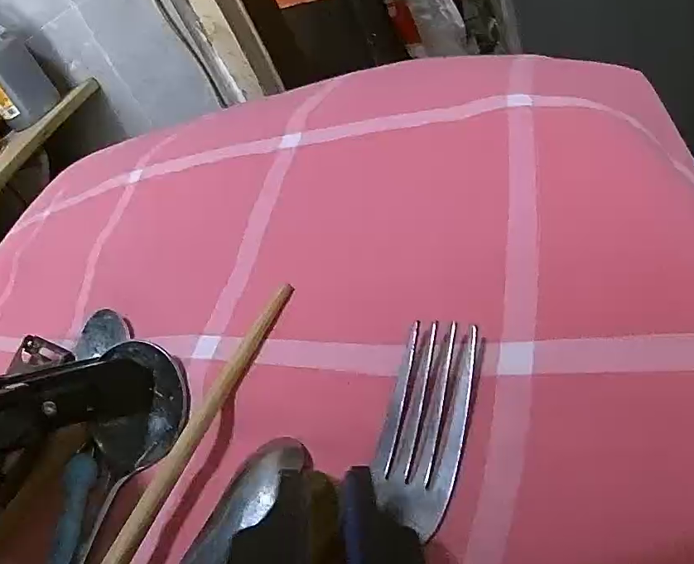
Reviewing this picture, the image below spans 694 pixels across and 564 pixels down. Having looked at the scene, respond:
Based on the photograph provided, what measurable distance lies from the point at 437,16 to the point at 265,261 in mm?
1386

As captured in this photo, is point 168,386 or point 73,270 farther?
point 73,270

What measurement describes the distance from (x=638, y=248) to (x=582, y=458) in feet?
0.204

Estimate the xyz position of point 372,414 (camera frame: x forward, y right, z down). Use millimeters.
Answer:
(130, 7, 34)

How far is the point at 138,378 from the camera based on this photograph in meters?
0.166

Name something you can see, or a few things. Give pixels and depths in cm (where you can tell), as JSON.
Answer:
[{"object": "gold spoon", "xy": [325, 527], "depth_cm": 10.8}, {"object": "fork", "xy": [411, 498], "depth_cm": 11.0}, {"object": "light chopstick", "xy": [213, 402], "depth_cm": 14.9}, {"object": "small steel spoon", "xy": [262, 494]}]

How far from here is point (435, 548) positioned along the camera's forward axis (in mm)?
100

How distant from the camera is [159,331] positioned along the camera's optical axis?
7.32 inches

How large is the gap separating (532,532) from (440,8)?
1482 mm

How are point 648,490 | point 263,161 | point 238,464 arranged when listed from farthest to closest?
1. point 263,161
2. point 238,464
3. point 648,490

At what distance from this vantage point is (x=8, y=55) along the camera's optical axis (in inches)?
22.72

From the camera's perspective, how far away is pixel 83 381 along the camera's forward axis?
152 millimetres

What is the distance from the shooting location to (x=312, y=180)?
20.0 cm

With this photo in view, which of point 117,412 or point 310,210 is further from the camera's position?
point 310,210

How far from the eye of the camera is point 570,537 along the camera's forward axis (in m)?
0.088

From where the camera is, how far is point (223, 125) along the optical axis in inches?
10.61

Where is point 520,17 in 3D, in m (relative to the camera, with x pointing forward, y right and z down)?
(0.804, 0.317, -0.489)

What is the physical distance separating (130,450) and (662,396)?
162mm
